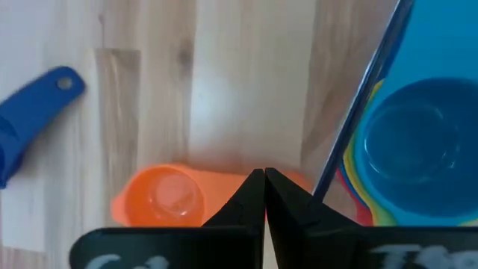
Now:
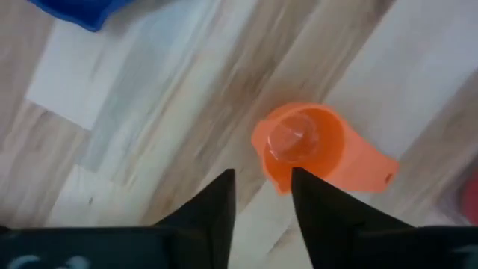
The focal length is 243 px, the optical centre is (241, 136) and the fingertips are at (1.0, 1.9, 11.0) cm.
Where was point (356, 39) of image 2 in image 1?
[183, 91]
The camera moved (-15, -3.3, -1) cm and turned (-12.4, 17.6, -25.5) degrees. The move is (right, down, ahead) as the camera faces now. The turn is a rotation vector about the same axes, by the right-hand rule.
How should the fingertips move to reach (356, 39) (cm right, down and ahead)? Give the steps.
Match in image 1: (183, 91)
Lens distortion: small
Corrected for the turn = (183, 91) rotated by (12.4, -17.6, 25.5) degrees = (134, -19)
Parallax in x = 134 - 356 = -222 px
Pixels from centre = 134 - 241 = -107 px
Depth = (focal length · move right - pixels from centre · move ahead) / parallax = (243 · (-15) - (-107) · (-1)) / (-222) = (-3645 - 107) / (-222) = -3752 / (-222) = 16.9 cm
Right of the camera = (x - centre x) · depth / focal length = (356 - 241) · 16.9 / 243 = 8.0 cm
Down from the camera = (y - centre y) · depth / focal length = (39 - 136) · 16.9 / 243 = -6.7 cm
Offset = (right, down, depth) - fingertips = (8.0, -6.7, 16.9) - (1.0, 1.9, 11.0) = (7.0, -8.6, 5.9) cm
Would closing now pinch that exact spot? no
